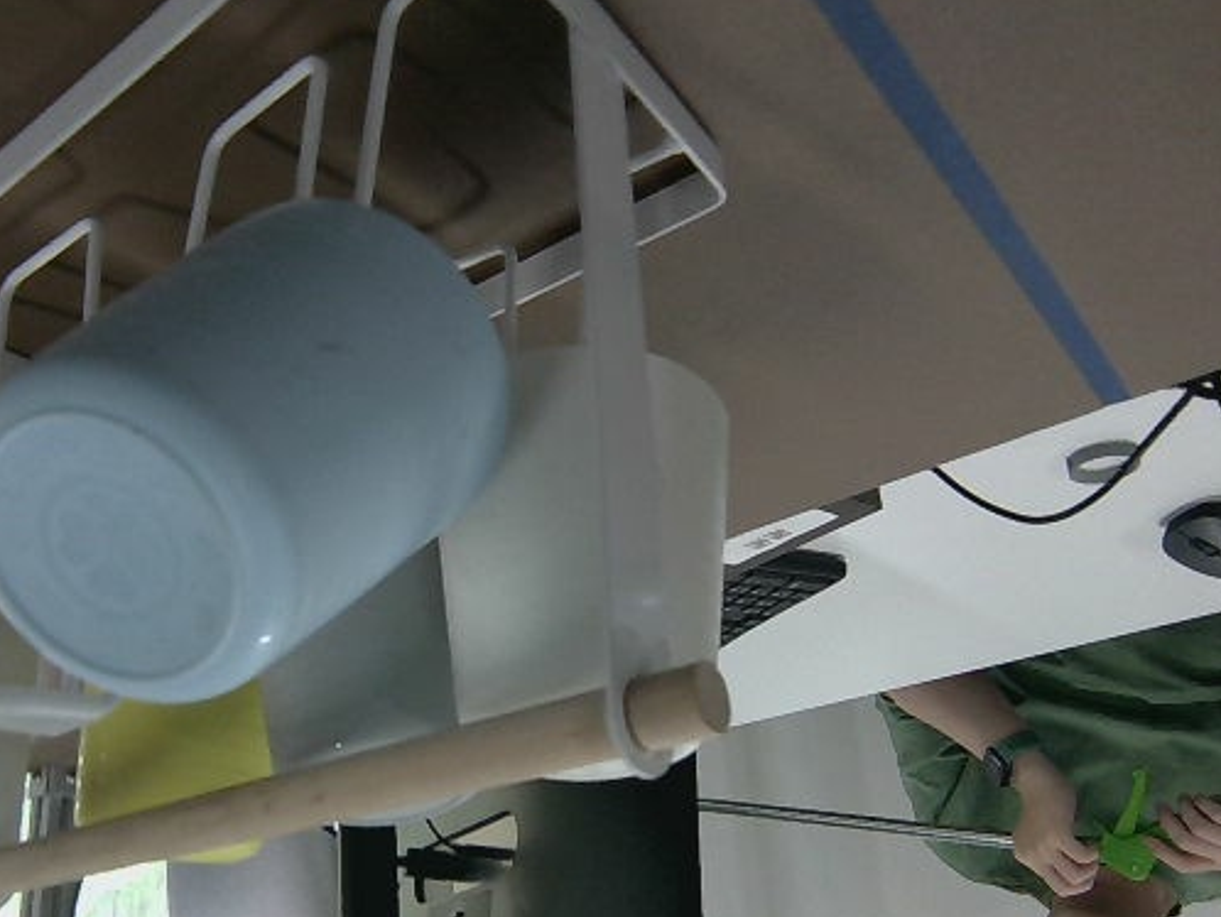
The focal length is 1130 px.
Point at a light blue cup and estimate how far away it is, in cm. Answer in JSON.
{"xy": [214, 467], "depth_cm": 15.8}
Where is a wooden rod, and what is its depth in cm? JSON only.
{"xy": [677, 709], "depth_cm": 19.0}
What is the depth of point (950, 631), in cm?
102.4
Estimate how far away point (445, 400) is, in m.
0.201
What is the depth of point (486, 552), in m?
0.254
